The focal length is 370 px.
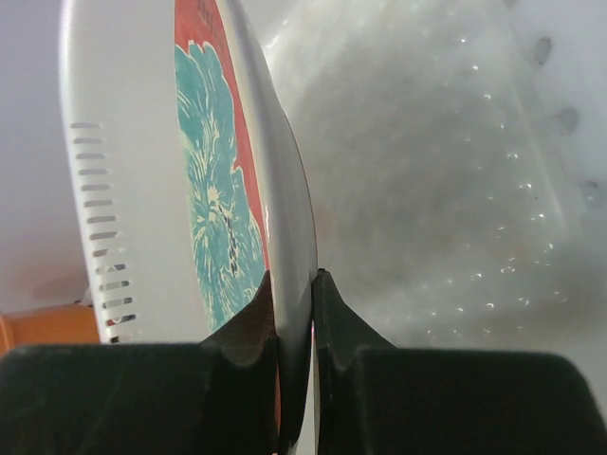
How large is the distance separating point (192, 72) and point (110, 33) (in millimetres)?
94

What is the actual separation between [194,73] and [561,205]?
7.73 inches

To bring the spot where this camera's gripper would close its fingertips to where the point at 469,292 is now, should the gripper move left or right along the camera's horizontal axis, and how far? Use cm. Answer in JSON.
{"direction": "right", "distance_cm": 9.7}

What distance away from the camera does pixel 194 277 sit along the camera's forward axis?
282 mm

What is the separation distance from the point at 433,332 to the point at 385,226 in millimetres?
74

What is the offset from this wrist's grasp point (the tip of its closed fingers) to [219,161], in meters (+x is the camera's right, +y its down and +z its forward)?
(-0.045, -0.058, 0.055)

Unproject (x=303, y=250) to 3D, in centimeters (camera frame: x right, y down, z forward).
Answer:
(0.0, 0.5, 10.3)

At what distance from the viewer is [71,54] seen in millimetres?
245

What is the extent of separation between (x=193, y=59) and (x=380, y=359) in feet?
0.643

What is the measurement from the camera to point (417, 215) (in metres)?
0.232

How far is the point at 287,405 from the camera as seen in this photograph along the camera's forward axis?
0.308ft

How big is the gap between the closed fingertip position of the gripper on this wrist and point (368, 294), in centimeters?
12.9

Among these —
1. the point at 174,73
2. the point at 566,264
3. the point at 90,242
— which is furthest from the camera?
the point at 174,73

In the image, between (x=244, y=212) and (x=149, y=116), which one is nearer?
(x=244, y=212)

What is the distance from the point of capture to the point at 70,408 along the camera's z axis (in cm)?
3.1

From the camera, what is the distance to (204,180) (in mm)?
236

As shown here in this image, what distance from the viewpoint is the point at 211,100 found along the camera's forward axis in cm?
19.0

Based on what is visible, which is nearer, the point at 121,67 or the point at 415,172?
the point at 415,172

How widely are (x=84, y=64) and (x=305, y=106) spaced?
15.8 cm

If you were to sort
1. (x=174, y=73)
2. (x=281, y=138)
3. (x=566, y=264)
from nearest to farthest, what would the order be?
(x=281, y=138), (x=566, y=264), (x=174, y=73)

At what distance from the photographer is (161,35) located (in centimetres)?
25.7

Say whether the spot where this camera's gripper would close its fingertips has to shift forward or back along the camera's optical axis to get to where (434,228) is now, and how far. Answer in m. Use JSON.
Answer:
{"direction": "forward", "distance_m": 0.076}

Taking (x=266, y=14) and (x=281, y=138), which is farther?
(x=266, y=14)

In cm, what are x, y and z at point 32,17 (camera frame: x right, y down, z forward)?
(-21.8, -17.2, 29.7)

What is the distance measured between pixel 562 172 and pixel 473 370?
183 mm

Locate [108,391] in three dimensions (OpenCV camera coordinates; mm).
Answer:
(-17, 14, 32)

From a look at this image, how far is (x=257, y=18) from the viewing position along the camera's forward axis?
0.285 meters
